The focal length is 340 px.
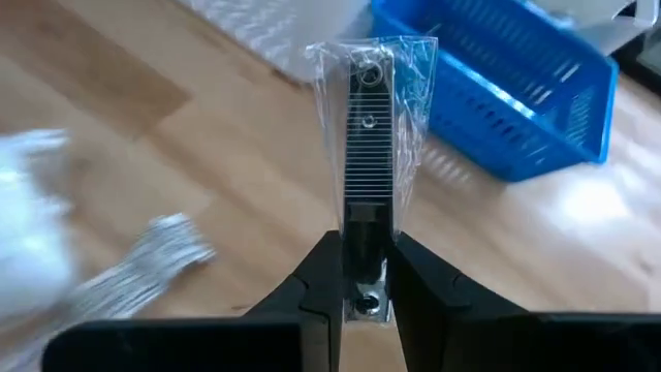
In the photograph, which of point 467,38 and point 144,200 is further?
point 467,38

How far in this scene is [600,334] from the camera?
3.5 centimetres

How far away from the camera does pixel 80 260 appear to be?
0.469 feet

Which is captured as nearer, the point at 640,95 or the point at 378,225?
the point at 378,225

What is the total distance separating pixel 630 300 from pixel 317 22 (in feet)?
0.91

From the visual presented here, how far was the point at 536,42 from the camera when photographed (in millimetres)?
248

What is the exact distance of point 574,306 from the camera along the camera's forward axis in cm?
21.2

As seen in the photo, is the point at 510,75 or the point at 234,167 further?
the point at 510,75

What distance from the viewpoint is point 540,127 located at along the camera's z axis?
0.595 ft

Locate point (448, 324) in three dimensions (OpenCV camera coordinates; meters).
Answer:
(0.020, 0.024, 0.058)

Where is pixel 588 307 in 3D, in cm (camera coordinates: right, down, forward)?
(16.4, 7.9, 21.4)

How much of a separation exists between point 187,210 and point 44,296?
64 millimetres

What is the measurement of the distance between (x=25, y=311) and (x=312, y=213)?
0.403ft

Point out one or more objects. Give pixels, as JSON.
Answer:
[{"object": "crinkly clear wrapper", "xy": [369, 134]}]

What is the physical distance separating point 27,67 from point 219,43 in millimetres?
104

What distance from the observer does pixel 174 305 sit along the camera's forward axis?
0.15m

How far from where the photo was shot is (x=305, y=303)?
0.201 ft

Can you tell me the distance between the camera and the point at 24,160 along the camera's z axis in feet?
0.44
